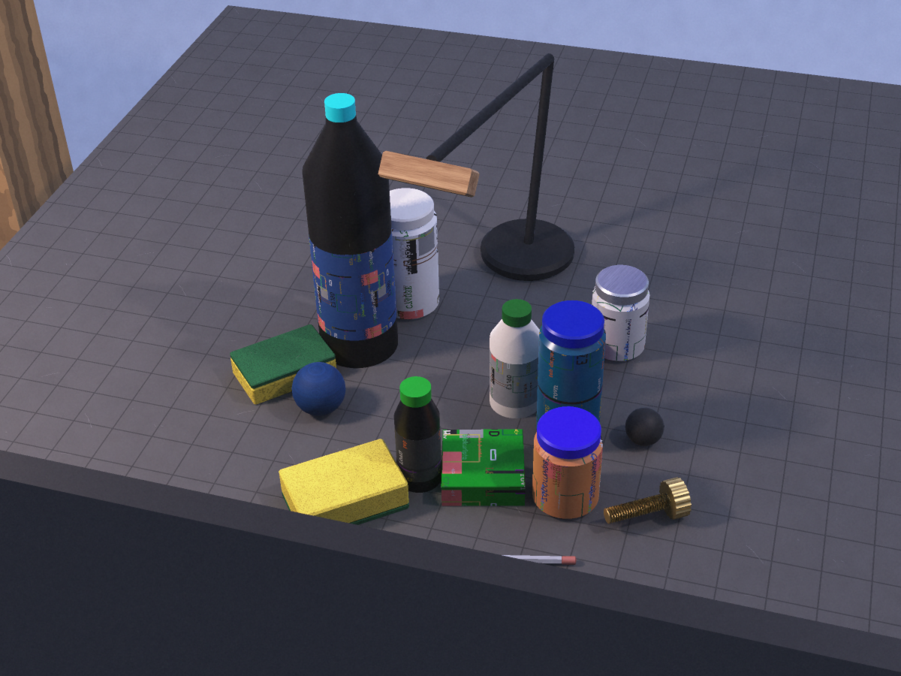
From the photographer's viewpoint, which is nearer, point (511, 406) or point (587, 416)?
point (587, 416)

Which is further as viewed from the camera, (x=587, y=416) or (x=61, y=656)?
(x=587, y=416)

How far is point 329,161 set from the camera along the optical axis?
133.0 centimetres

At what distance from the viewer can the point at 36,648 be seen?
85.0 cm

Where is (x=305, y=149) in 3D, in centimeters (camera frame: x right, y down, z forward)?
(-19.9, -25.9, 183.8)

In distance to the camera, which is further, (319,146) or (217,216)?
(217,216)

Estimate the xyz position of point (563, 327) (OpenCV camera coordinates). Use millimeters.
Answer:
(109, -10, 1290)

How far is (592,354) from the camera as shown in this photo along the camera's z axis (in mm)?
1293

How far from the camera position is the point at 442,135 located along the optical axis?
1858 mm

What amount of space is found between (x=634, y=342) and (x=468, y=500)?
28.3cm

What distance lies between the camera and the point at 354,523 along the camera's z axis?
129.8cm

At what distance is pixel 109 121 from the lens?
10.966 ft

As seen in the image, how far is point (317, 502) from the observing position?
1279mm

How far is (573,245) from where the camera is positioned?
1.627 meters

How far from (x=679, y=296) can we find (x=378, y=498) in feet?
1.588

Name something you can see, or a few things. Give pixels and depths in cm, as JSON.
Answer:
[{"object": "jar", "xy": [622, 310], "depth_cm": 143.0}, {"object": "sponge", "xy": [278, 362], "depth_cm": 144.7}]

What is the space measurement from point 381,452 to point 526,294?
1.114 ft

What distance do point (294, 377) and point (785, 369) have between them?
53.5 cm
